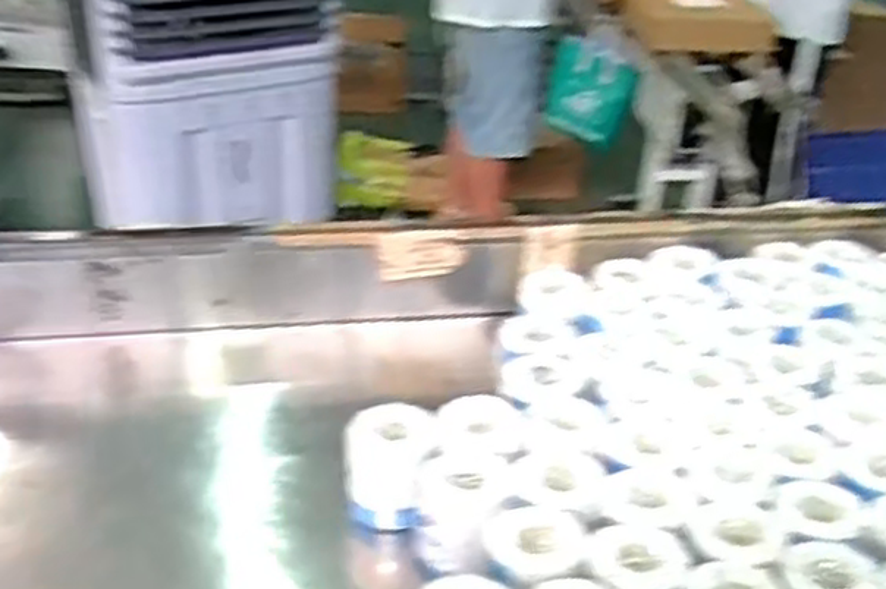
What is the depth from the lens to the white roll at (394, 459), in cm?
117.5
